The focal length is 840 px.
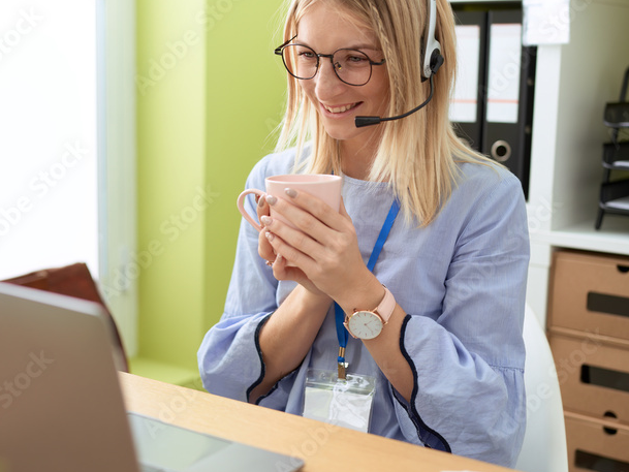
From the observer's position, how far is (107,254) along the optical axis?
7.89 ft

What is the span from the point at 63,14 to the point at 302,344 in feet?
4.58

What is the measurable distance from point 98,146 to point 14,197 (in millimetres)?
307

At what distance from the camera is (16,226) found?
216cm

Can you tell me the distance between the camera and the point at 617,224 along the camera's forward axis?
6.60 ft

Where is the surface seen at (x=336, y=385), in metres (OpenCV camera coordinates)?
(0.03, 0.22, 1.21)

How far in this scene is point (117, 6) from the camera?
232 cm

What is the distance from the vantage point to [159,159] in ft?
7.87

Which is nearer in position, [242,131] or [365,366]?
[365,366]

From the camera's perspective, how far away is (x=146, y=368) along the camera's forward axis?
243 cm

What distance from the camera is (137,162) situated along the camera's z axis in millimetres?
2441

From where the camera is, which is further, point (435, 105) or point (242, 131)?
point (242, 131)

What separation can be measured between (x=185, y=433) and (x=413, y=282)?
0.44 meters

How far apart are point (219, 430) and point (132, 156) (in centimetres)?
159

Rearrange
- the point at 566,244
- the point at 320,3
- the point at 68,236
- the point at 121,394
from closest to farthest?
the point at 121,394
the point at 320,3
the point at 566,244
the point at 68,236

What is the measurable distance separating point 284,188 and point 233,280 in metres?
0.39

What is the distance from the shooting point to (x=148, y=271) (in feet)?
8.09

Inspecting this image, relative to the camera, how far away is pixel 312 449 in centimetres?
92

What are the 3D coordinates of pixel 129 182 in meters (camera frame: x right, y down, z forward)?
(-0.54, -0.16, 2.43)

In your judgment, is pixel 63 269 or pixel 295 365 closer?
pixel 295 365

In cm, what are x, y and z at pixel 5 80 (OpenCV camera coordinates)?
(-78, -39, 207)

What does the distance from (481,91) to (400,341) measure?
0.97 meters

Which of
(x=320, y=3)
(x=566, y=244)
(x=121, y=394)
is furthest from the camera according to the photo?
(x=566, y=244)
